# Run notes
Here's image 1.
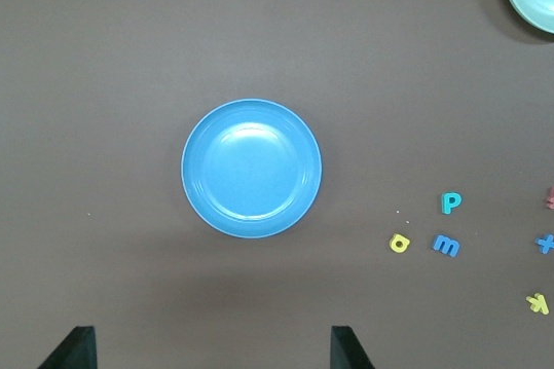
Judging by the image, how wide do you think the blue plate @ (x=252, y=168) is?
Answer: 19.8 cm
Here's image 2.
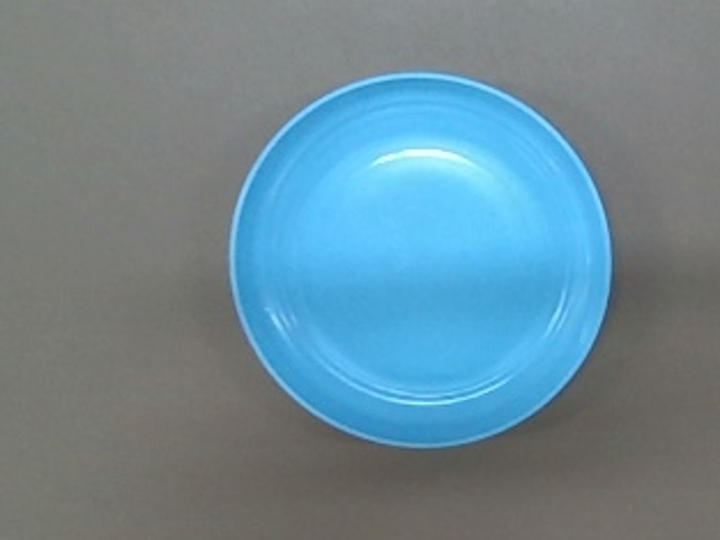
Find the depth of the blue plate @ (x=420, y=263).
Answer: 47.9 cm
